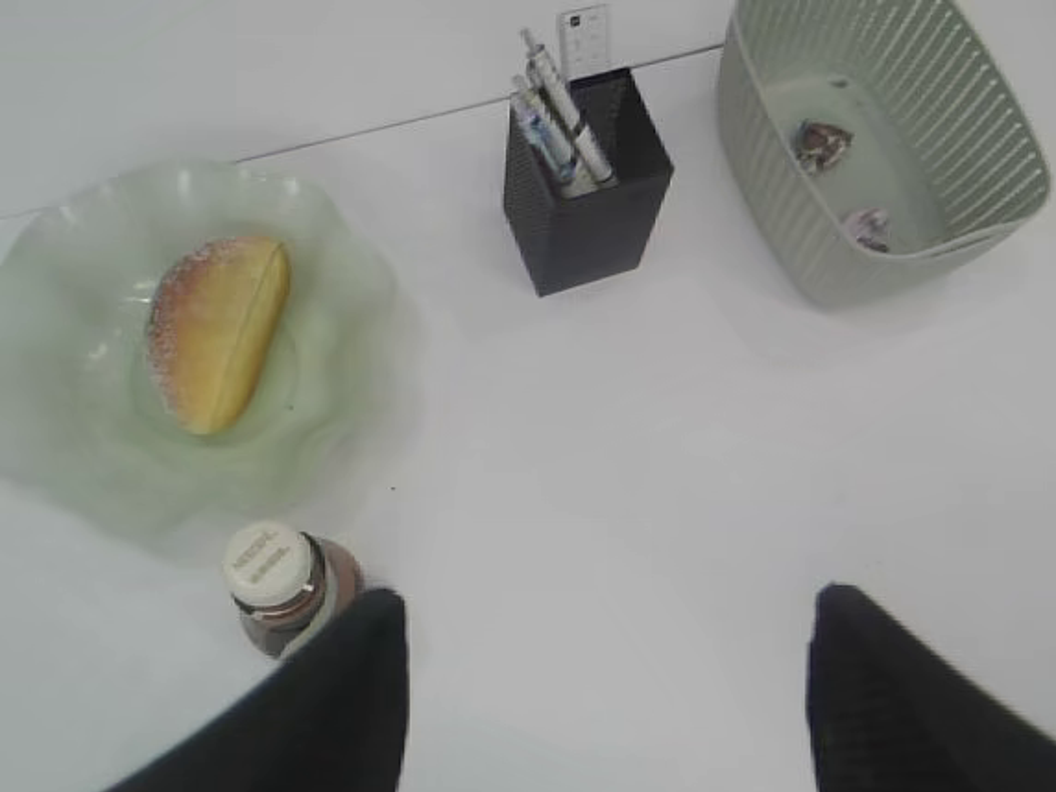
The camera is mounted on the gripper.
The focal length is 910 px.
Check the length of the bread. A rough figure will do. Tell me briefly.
The longest measurement of the bread is around 11 cm.

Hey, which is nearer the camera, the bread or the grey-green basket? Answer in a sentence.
In the comparison between the bread and the grey-green basket, the closer to the camera is the bread.

